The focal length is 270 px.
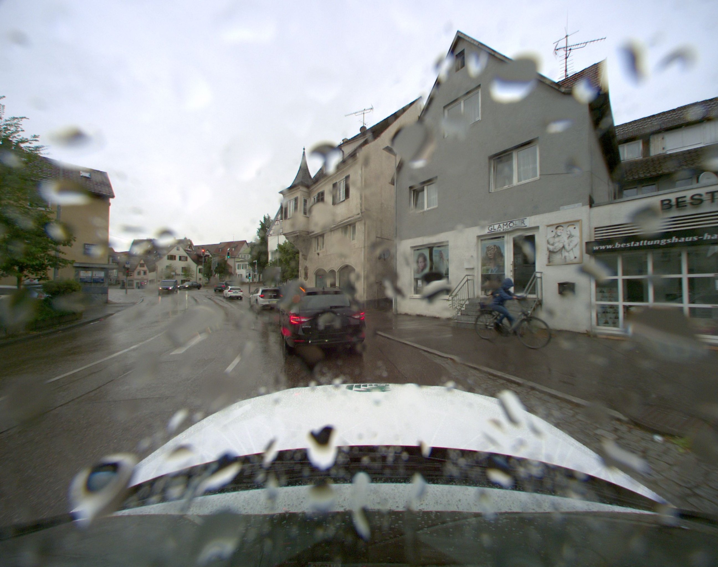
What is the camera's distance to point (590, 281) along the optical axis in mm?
7468

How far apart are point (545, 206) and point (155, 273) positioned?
263 ft

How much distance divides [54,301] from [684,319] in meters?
20.2

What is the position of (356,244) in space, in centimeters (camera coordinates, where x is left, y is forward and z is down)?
(44, 1651, -226)

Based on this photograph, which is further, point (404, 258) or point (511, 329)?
point (404, 258)

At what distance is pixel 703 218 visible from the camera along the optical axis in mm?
6252

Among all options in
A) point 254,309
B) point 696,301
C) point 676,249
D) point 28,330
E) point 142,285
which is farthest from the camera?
point 142,285

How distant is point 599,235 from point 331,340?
26.7 ft

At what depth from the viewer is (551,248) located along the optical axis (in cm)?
846

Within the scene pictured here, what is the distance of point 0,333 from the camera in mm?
8019

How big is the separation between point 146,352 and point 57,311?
26.1 feet

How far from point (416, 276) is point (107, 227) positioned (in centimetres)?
2519

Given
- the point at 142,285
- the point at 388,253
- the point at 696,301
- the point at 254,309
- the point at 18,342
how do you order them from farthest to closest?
1. the point at 142,285
2. the point at 254,309
3. the point at 388,253
4. the point at 18,342
5. the point at 696,301

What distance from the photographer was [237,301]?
98.6ft

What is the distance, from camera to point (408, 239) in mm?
13030

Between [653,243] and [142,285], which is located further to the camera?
[142,285]

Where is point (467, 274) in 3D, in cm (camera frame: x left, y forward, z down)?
(-408, 1062, -30)

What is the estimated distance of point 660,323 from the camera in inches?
272

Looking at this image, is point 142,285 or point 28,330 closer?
point 28,330

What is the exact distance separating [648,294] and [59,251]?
65.5 ft

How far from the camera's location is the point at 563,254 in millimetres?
8181

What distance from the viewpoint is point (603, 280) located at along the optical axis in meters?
7.78

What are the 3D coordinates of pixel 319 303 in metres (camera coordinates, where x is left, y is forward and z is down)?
(0.89, 5.34, 0.43)
